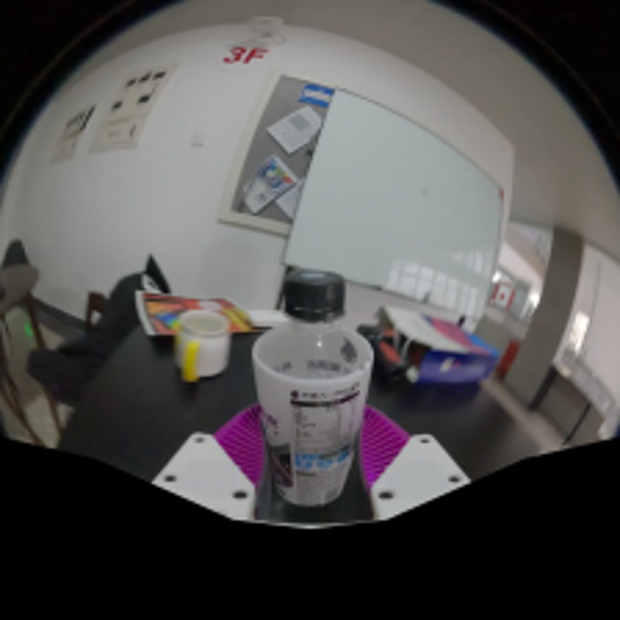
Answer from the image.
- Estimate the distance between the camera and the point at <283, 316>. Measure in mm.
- 644 millimeters
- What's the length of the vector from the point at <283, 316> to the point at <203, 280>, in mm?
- 881 millimeters
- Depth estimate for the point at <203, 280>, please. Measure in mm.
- 1307 millimeters
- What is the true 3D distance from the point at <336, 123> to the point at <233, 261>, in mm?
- 908 millimeters
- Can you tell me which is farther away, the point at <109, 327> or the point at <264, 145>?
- The point at <264, 145>
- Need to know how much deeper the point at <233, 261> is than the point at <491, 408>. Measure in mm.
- 803 millimeters
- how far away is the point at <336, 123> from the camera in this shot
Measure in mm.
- 801 millimeters
